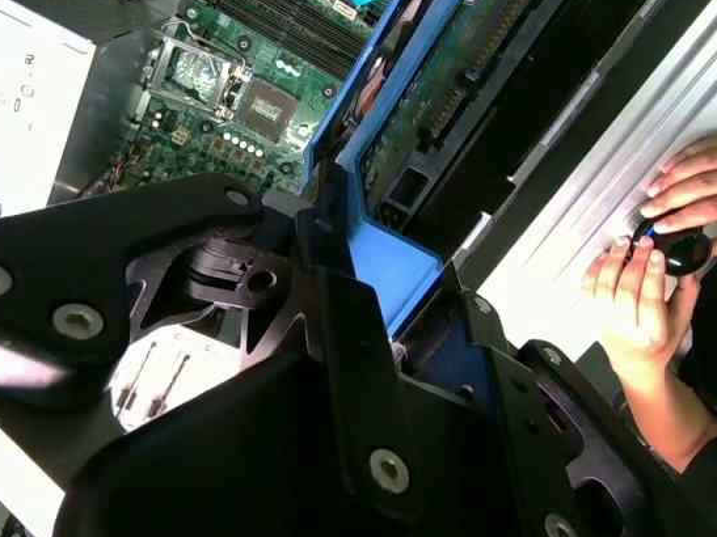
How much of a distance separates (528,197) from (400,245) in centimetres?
20.0

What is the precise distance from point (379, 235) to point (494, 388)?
0.047m

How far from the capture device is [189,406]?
0.069 meters

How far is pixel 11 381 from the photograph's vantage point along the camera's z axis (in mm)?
62

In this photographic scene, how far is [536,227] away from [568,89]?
0.414 metres

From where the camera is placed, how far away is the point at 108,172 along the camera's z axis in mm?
428

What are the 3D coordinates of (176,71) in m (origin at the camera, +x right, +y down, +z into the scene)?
(-0.143, -0.155, 0.396)

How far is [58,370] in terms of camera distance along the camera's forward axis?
0.062 meters

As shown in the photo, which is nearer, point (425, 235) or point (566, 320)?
point (425, 235)

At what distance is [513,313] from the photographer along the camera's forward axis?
1.841 feet

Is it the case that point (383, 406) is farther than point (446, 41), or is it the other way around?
point (446, 41)

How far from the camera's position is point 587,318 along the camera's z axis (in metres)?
0.566

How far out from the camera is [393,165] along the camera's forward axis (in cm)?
13.7

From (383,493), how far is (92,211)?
63 mm

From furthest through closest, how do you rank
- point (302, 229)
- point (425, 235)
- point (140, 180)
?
point (140, 180) > point (425, 235) > point (302, 229)

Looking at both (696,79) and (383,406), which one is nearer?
(383,406)

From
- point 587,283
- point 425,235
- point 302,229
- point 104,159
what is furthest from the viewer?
point 587,283

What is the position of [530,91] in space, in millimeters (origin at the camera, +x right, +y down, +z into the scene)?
(39, -41, 118)

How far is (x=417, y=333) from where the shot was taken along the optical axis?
134 millimetres

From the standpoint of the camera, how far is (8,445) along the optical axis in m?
0.061

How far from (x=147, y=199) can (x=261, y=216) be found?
0.026 metres

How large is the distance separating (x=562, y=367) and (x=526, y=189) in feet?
0.647

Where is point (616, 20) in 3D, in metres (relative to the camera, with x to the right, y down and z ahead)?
(0.055, -0.053, 0.111)
